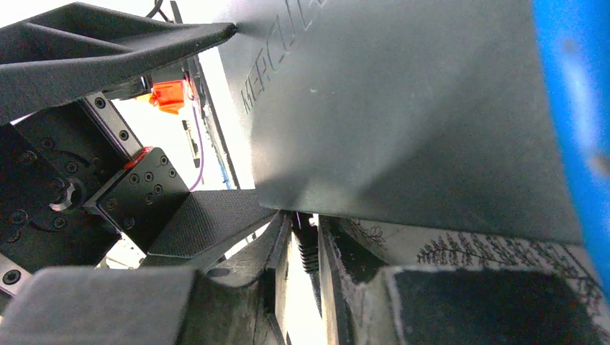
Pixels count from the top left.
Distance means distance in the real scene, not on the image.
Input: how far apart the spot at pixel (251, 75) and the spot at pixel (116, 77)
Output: 4.6 centimeters
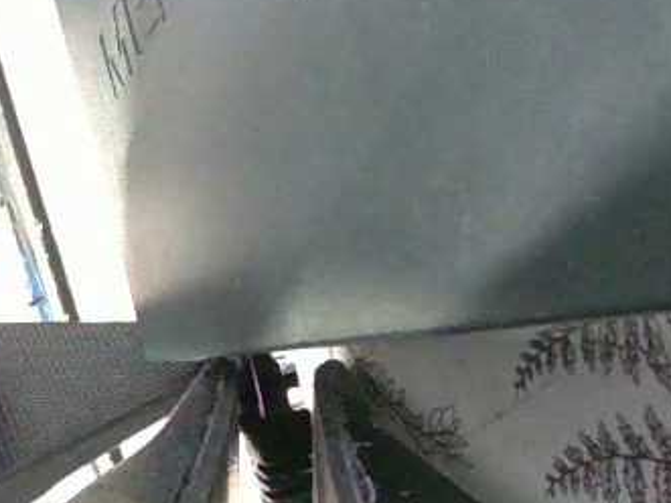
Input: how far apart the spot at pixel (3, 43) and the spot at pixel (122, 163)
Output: 29.8 centimeters
